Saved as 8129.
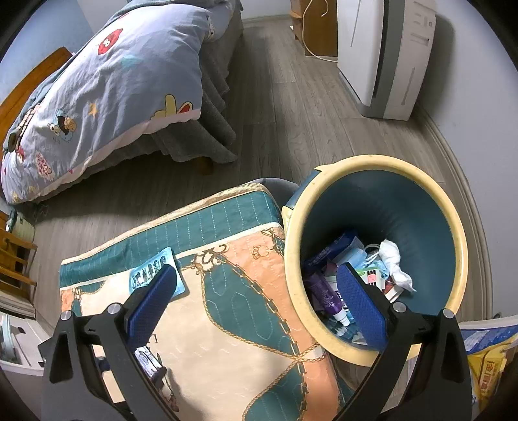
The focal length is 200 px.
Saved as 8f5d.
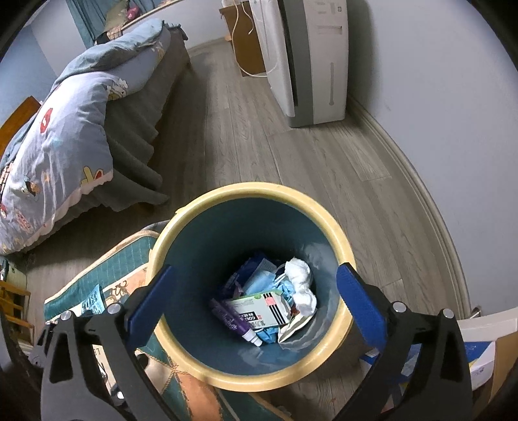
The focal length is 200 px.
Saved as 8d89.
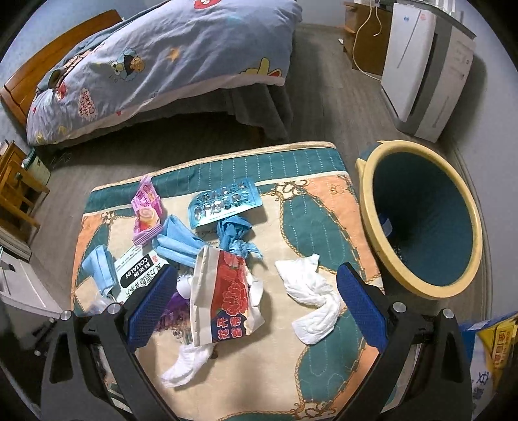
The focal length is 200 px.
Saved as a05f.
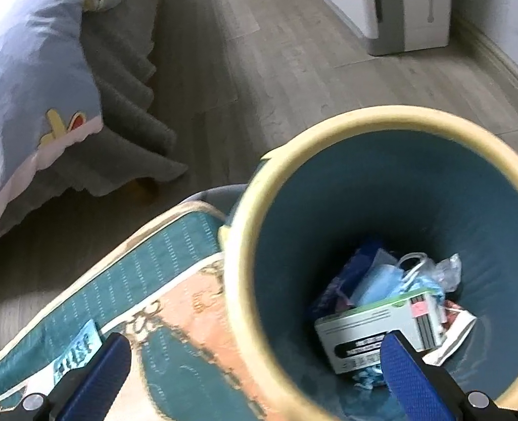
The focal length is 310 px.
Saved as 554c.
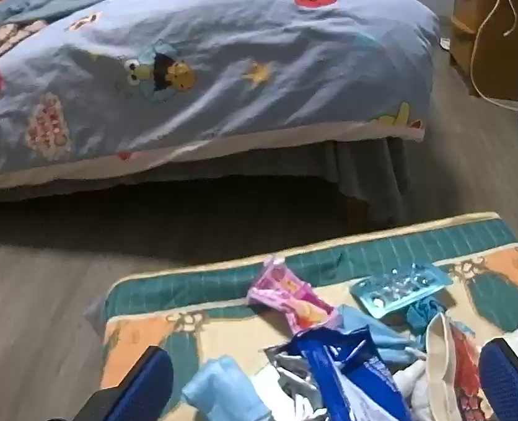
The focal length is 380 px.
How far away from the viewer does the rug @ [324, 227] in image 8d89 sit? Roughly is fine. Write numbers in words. Twenty-four centimetres
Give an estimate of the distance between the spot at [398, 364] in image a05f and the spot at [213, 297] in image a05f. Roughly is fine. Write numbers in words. Seventeen centimetres
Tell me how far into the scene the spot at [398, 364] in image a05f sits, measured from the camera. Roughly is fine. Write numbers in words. Nine centimetres
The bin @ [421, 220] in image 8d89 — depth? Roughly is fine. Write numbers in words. Thirty-three centimetres
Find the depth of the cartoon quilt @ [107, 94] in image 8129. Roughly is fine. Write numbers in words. Twenty-six centimetres
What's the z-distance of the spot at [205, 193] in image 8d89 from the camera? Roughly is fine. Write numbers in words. Twenty-eight centimetres
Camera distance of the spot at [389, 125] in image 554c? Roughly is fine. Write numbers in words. Fifty-four centimetres
